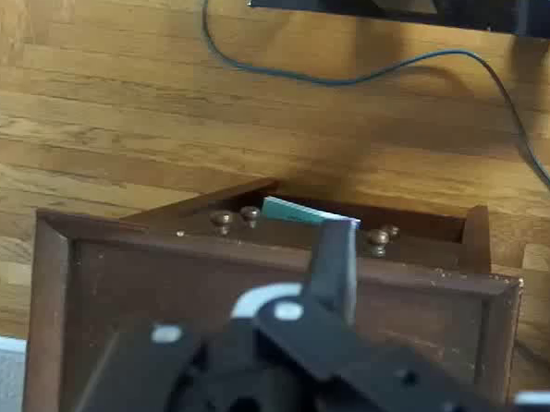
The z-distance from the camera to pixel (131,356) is 0.1 meters.
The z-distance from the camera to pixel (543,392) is 1.3 meters.
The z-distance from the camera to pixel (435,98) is 1.3 meters.
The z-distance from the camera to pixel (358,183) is 1.4 meters.
